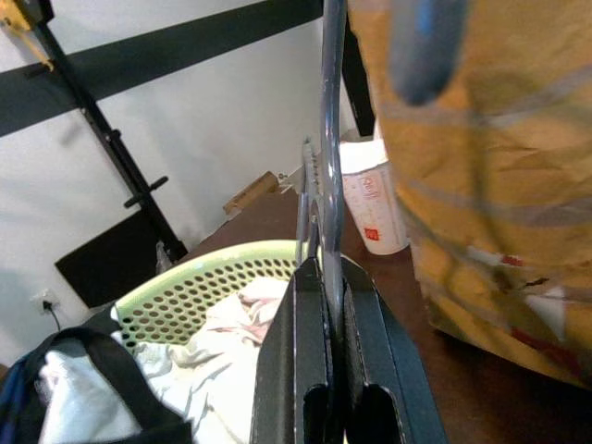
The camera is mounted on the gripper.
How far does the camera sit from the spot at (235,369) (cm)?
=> 33.6 cm
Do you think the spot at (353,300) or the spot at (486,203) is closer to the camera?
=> the spot at (353,300)
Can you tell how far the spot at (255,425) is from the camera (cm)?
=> 6.3 cm
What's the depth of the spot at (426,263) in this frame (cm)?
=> 26.5 cm
